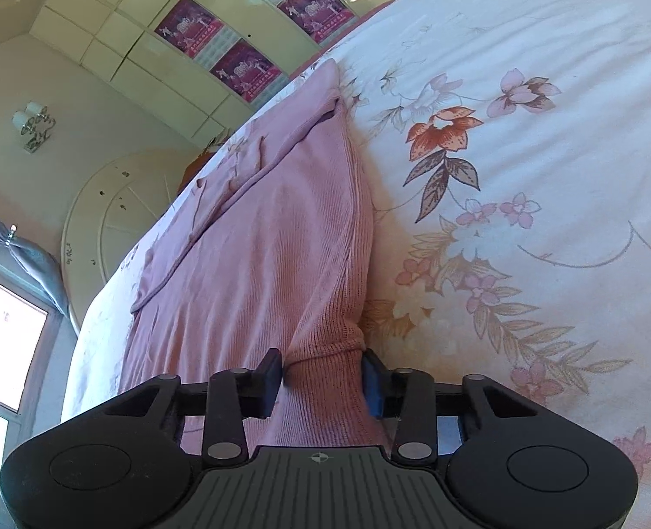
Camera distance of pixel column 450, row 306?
Close to 143 millimetres.

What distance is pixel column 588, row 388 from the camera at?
Maybe 83 millimetres.

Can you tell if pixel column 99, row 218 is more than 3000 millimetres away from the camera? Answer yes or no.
no

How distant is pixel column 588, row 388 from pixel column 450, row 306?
Around 75 millimetres.

